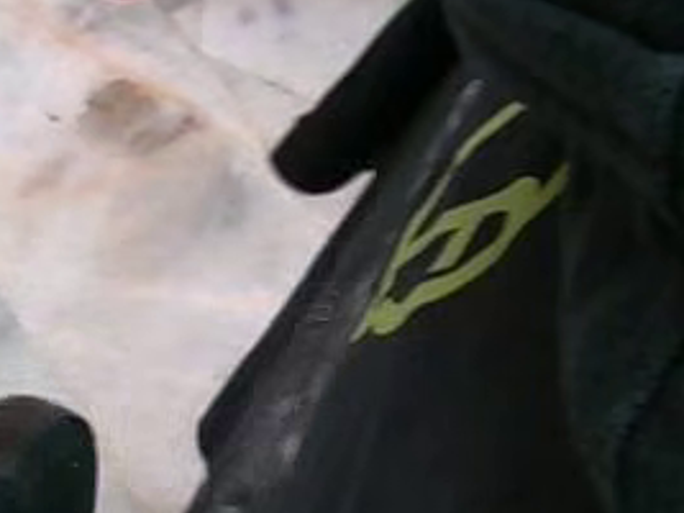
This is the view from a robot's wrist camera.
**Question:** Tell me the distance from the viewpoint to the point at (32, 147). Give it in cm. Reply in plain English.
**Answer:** Along the camera's viewing axis, the point at (32, 147) is 98.7 cm out.

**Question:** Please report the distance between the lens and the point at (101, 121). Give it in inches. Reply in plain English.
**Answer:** The camera sees the point at (101, 121) at a depth of 40.6 in.

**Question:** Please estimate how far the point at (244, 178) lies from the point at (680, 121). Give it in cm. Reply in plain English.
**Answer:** The distance from the point at (244, 178) to the point at (680, 121) is 100.0 cm.

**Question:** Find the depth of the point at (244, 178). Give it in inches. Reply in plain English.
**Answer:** Relative to the camera, the point at (244, 178) sits at a depth of 41.7 in.

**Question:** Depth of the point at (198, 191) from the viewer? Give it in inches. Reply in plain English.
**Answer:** The camera is separated from the point at (198, 191) by 40.5 in.

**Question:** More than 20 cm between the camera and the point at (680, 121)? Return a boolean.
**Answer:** False

